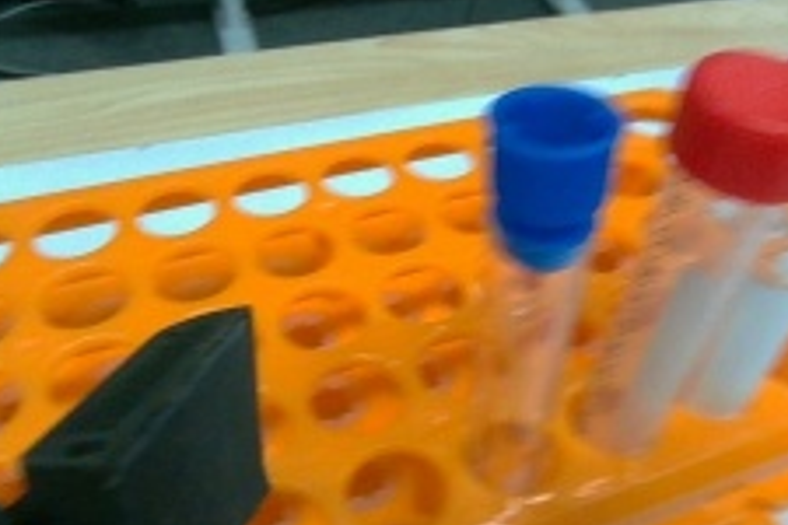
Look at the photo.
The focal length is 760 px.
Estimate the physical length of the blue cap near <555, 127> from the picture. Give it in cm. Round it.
2 centimeters
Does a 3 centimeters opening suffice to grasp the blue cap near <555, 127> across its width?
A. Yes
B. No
A
